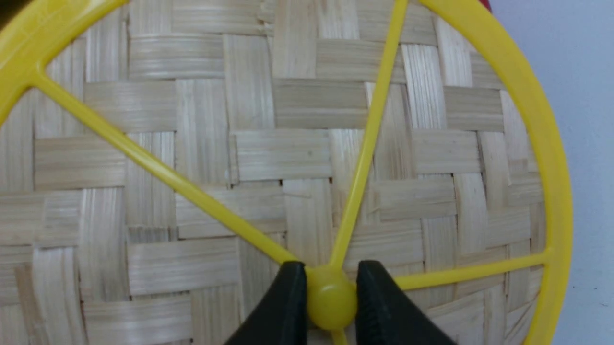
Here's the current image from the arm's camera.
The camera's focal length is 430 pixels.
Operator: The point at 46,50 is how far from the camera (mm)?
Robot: 115 millimetres or so.
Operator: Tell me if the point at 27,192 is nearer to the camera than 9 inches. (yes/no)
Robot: yes
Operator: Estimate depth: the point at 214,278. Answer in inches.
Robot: 4.7 inches.
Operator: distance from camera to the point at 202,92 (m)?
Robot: Roughly 0.123 metres.
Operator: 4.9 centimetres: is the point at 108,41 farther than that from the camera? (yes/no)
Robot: yes
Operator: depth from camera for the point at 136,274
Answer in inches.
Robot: Looks like 4.5 inches.
